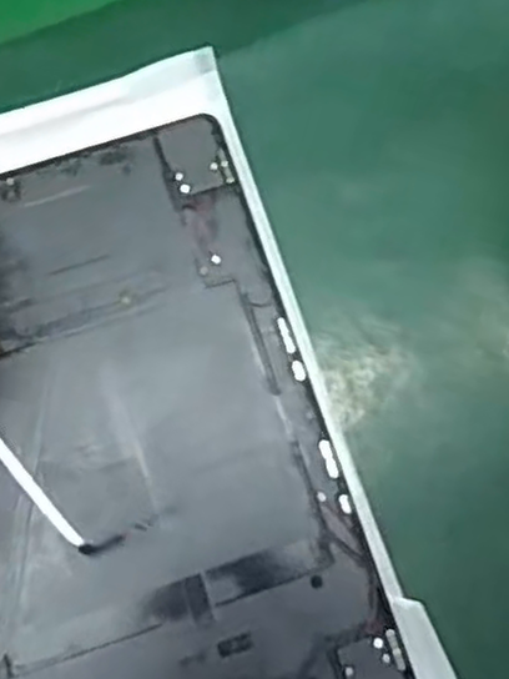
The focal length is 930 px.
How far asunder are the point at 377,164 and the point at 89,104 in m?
0.121

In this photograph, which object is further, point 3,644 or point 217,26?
point 217,26

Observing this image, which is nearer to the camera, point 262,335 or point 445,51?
point 262,335

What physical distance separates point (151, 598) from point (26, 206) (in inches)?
6.13

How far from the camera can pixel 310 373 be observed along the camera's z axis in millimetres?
357

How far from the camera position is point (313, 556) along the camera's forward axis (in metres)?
0.351

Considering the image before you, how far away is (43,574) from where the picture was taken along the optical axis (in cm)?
34.1

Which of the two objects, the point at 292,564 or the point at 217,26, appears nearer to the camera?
the point at 292,564

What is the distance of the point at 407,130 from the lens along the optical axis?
39.1 centimetres

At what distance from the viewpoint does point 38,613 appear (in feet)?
1.114

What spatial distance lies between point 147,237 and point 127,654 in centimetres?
15.5

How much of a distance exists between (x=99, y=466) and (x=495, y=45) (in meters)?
0.241

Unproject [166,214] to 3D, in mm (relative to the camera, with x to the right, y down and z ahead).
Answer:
(-35, -50, 363)

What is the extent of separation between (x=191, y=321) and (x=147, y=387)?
30mm

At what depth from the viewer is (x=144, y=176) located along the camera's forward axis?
36.4 centimetres

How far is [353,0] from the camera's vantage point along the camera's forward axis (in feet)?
1.292

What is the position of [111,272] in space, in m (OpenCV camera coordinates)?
(-0.056, -0.026, 0.360)

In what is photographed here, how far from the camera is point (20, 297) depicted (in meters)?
0.355

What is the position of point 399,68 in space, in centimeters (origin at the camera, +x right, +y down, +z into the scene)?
(6.2, -11.6, 39.5)

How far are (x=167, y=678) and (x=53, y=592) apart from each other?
0.168 feet

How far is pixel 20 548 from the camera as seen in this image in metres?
0.342
